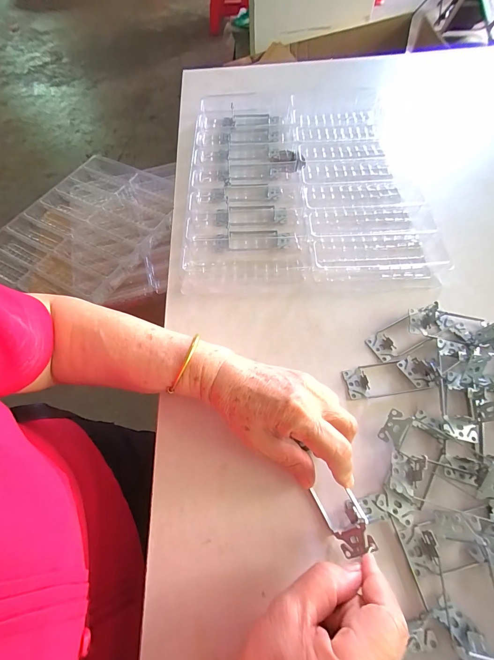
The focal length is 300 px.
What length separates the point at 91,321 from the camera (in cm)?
31.3

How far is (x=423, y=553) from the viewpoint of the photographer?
0.837 ft

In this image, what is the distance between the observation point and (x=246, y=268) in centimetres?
41.4

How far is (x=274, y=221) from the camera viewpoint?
444mm

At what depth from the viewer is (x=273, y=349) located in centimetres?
35.7

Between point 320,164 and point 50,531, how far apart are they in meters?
0.555

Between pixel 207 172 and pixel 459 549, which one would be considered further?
pixel 207 172

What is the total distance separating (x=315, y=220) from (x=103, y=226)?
55.7 cm

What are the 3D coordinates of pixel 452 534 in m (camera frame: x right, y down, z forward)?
(0.175, 0.173, 0.254)

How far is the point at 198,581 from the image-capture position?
252 mm

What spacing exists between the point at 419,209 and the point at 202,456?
1.396 ft

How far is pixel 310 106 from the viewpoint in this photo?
0.558 metres

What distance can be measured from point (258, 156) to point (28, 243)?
573 millimetres

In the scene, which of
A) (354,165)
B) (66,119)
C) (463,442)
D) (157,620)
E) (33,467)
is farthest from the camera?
(66,119)

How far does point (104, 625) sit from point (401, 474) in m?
0.306

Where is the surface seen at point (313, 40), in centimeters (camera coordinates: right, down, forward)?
(26.0, -112.6, 116.6)

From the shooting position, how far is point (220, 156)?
51.9cm

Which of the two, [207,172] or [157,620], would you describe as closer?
[157,620]

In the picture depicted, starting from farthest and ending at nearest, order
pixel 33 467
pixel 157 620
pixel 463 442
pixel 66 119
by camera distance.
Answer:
pixel 66 119 > pixel 463 442 > pixel 157 620 > pixel 33 467

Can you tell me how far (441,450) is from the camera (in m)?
0.290

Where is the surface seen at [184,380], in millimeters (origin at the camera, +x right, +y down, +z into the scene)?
(-59, 48, 284)

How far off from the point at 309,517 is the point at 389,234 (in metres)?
0.367

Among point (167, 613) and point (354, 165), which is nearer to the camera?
point (167, 613)
